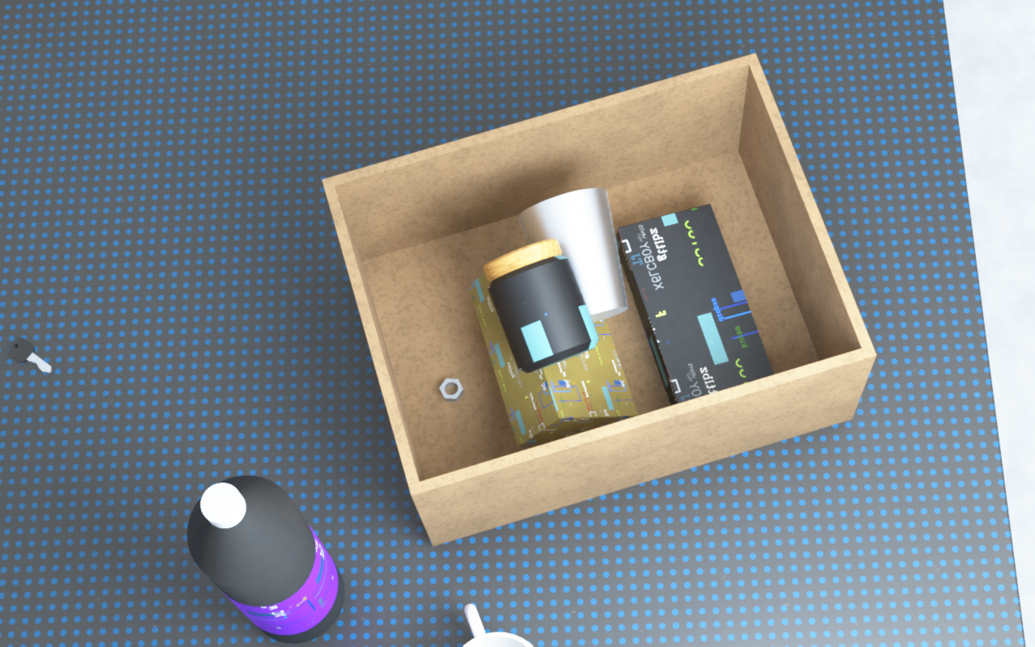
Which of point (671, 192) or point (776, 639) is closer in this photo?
point (776, 639)

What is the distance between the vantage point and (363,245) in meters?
1.65

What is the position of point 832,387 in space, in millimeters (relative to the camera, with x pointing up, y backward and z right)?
(-55, -1487, 269)

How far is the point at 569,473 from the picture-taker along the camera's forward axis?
1493mm

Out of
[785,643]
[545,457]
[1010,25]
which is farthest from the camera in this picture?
[1010,25]

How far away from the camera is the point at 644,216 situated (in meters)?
1.68

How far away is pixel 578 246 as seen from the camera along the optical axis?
151.7cm

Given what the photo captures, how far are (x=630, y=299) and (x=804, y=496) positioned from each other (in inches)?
9.74

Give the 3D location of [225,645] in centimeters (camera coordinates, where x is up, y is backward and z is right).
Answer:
(-28.8, -155.6, -26.1)

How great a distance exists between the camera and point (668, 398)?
63.10 inches

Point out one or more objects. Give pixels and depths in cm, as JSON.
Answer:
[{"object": "jar", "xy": [540, 306], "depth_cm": 145.1}, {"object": "bottle", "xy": [266, 558], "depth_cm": 132.6}]

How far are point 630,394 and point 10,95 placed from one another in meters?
0.71

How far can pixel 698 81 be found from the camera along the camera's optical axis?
60.81 inches

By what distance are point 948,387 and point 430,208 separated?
0.51 m

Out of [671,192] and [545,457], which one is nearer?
[545,457]

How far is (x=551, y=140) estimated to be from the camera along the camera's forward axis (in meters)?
1.57

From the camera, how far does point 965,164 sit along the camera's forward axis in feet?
8.20

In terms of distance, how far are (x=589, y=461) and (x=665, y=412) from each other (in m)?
0.09
